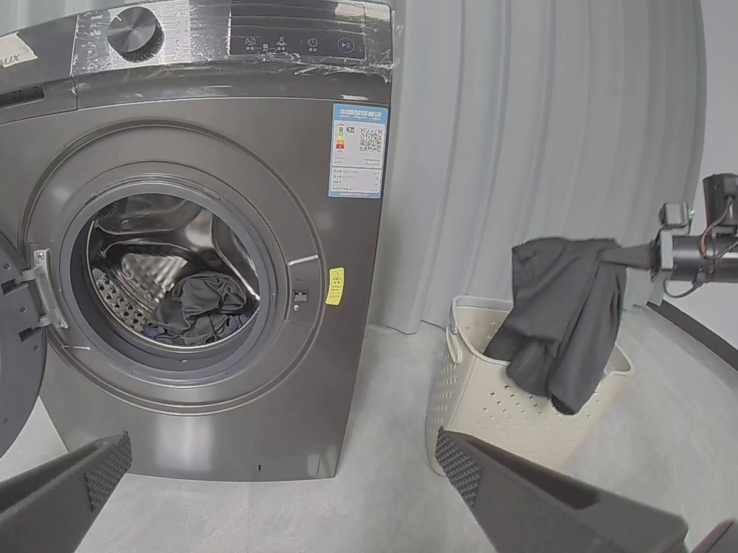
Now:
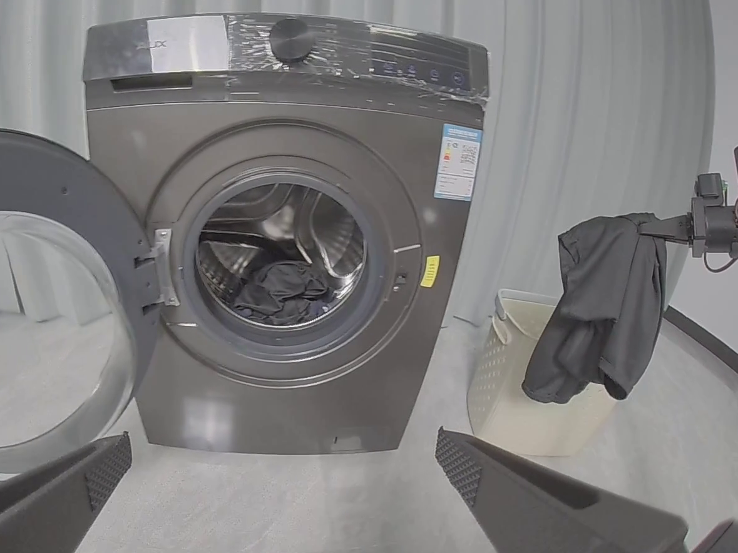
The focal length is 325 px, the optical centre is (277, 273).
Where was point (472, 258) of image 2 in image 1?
[439, 259]
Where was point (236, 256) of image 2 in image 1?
[160, 269]
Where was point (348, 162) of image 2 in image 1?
[217, 163]
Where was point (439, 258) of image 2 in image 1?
[344, 270]
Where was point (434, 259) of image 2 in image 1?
[337, 271]
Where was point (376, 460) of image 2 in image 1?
[309, 489]
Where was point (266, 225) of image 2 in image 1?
[189, 234]
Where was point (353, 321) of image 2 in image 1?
[255, 342]
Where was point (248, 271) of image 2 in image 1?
[173, 284]
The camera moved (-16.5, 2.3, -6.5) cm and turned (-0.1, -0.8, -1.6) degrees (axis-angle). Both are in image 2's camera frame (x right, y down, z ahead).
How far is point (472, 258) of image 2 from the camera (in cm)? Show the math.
In image 1: (439, 259)
Lens distortion: too large to triangulate
Depth ≈ 115.0 cm
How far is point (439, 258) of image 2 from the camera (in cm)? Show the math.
In image 1: (344, 270)
Lens distortion: too large to triangulate
Depth ≈ 49.5 cm
